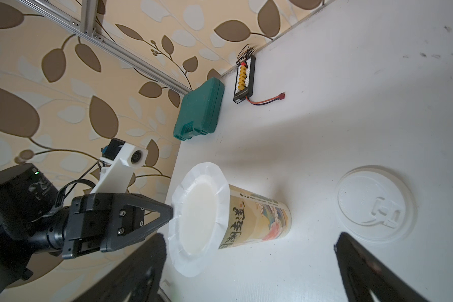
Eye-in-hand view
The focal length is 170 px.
Sideways adjustment for the stiff white lid at x=375, y=203?
right 17.0 centimeters
If the end effector travels 20 centimeters straight along where it's pointed, does it stop short of the stiff white lid at x=375, y=203? Yes or no?
no
How far to the left or right of where the gripper is pointing is the round translucent leak-proof paper at x=197, y=216?
left 6.0 centimeters
